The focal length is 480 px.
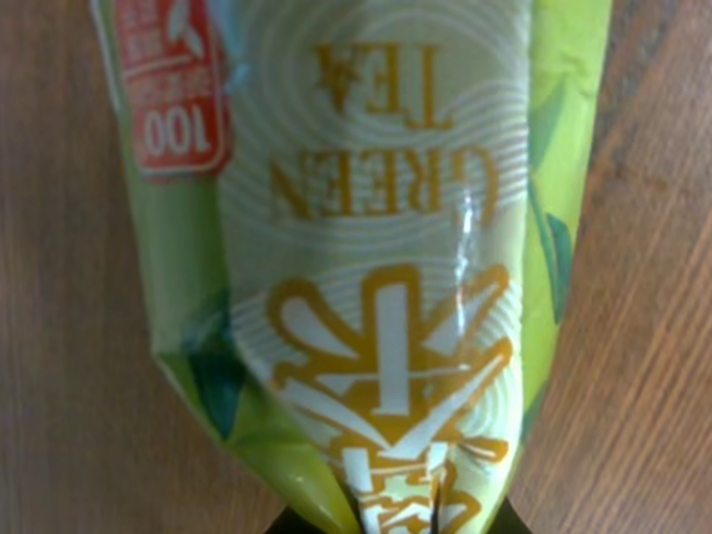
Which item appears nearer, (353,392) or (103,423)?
(353,392)

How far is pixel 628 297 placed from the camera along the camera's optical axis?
0.11 meters

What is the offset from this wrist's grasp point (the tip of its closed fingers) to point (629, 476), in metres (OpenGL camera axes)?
(0.066, -0.023, -0.029)

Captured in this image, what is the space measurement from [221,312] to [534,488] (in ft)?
0.37

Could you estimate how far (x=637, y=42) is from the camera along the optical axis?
9.8 centimetres

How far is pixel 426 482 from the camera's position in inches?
2.47

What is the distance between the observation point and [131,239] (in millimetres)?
153

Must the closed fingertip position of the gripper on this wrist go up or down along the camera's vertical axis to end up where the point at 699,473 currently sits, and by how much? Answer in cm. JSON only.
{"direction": "down", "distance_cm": 2.0}

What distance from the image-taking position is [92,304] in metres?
0.17

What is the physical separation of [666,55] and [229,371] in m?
0.11

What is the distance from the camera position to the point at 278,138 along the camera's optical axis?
56 millimetres

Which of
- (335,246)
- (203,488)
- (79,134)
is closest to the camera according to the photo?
(335,246)

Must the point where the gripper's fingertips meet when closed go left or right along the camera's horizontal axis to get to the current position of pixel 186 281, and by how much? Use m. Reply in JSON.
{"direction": "left", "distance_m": 0.030}

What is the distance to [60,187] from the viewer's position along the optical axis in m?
0.16

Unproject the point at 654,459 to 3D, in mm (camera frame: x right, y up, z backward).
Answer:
(79, -51, -120)

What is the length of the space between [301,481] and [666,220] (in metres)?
0.10

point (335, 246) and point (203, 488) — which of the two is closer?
point (335, 246)

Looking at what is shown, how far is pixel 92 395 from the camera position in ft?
0.58

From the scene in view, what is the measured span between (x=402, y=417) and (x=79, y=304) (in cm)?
14.3

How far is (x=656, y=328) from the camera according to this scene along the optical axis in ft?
0.37

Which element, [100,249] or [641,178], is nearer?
[641,178]

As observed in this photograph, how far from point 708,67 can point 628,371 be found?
0.07 metres

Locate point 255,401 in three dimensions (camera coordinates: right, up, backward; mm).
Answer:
(-13, -18, -65)

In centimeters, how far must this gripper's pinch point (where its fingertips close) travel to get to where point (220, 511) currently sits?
10.9

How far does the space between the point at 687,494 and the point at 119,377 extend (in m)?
0.18

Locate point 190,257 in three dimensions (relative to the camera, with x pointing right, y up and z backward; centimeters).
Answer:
(-2.1, 0.1, -6.4)

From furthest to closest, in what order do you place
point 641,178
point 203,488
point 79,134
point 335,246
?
point 203,488 → point 79,134 → point 641,178 → point 335,246
